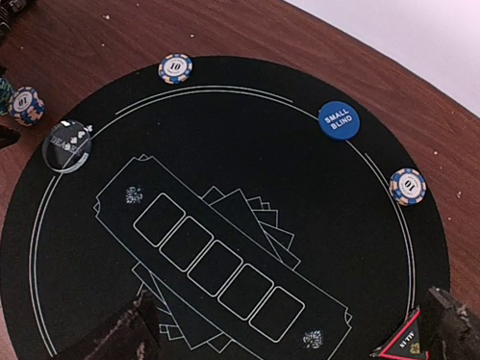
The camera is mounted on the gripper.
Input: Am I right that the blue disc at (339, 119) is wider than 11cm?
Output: No
